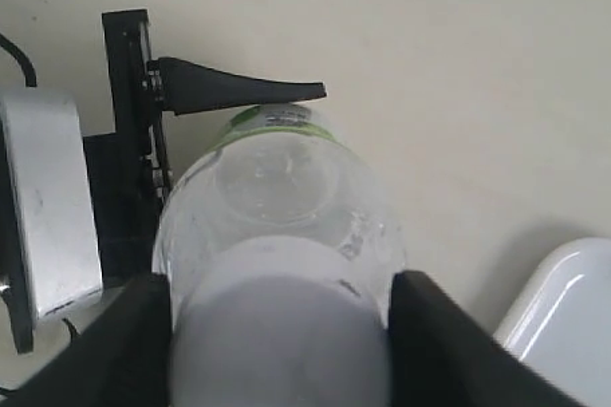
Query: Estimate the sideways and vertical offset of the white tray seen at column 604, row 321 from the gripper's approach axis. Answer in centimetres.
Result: right 14.9, down 10.9
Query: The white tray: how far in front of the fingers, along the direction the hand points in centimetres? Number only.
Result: 15.0
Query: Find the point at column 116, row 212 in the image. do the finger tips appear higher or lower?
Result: lower
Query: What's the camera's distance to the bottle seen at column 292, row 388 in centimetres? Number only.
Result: 9.2
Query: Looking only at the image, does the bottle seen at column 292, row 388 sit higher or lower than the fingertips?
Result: lower
